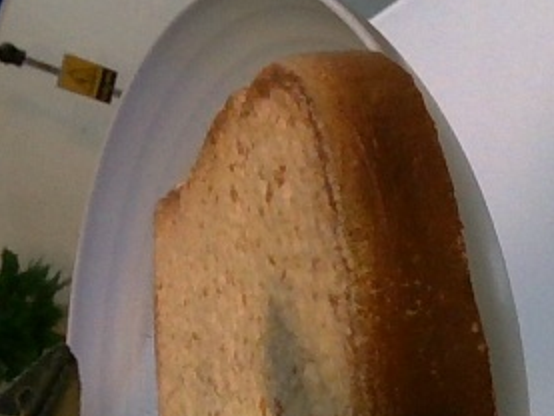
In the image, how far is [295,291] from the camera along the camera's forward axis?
0.406 feet

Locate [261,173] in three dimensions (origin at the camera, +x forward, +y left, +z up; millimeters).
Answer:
(142, 3, 6)

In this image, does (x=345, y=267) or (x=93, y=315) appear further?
(x=93, y=315)

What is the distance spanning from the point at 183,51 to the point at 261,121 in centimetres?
9.3

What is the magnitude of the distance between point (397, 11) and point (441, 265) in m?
0.800

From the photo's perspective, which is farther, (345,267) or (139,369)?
(139,369)

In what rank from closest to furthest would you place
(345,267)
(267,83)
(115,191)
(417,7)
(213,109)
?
1. (345,267)
2. (267,83)
3. (213,109)
4. (115,191)
5. (417,7)

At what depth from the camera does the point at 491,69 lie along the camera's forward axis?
2.256 ft

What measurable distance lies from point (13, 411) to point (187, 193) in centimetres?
11.9

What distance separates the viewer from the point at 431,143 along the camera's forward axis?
114 millimetres

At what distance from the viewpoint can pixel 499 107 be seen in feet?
2.173

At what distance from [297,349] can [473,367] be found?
0.030 meters

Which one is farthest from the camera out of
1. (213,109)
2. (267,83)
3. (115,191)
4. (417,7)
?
(417,7)

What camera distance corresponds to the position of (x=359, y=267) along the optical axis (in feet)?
0.345

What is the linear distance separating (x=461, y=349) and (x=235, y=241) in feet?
0.222

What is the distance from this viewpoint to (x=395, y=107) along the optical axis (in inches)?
4.59

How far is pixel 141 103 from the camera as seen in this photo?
0.819ft

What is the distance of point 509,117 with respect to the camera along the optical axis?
0.648 meters

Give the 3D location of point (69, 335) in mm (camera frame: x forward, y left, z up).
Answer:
(282, 73, -45)

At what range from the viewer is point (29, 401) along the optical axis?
8.7 cm

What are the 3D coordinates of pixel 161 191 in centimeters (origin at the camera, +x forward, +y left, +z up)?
(26.4, 3.8, 0.6)

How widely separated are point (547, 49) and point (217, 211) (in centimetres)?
52.5

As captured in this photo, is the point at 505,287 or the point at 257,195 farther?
the point at 257,195
